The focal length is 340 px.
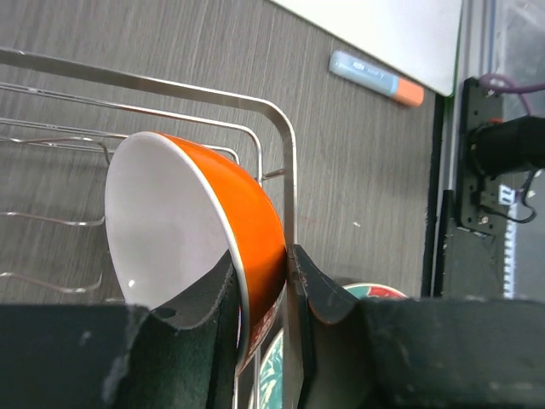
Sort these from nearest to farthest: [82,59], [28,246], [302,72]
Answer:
[28,246] < [82,59] < [302,72]

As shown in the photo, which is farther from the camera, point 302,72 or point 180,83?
point 302,72

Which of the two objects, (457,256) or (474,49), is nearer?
(457,256)

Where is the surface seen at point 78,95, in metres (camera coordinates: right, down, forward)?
(-0.144, -0.082, 0.246)

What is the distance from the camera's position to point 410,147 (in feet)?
1.258

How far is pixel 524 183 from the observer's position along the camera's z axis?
44.3cm

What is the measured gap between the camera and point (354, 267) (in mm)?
333

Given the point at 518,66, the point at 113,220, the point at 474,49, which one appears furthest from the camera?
the point at 518,66

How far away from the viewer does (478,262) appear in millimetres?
405

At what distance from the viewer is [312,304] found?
0.251 feet

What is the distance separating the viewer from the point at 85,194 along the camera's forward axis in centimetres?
24.1

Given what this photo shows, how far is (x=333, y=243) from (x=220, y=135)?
0.146 m

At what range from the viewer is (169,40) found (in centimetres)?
27.8

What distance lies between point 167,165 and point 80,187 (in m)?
0.117

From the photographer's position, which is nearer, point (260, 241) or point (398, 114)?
point (260, 241)

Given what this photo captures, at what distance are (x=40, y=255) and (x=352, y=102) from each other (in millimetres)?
309

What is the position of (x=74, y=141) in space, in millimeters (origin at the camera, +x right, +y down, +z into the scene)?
(-145, -47, 241)

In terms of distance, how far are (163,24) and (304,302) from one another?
0.925 feet

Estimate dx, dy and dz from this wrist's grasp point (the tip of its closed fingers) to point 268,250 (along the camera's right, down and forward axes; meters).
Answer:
(0.002, -0.001, -0.022)

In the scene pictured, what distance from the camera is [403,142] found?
379mm

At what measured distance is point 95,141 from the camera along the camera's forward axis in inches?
9.74

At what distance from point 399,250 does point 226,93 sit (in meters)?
0.241

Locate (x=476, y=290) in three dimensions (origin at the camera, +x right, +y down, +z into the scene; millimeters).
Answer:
(245, 101, 399)

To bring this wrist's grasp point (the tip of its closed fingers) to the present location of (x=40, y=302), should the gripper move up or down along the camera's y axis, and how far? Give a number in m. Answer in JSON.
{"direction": "down", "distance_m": 0.048}

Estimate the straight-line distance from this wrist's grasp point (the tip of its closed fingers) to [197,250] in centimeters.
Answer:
5.0

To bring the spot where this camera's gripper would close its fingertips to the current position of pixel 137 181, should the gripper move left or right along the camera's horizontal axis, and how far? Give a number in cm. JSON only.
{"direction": "left", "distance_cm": 6.9}

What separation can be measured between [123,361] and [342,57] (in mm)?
361
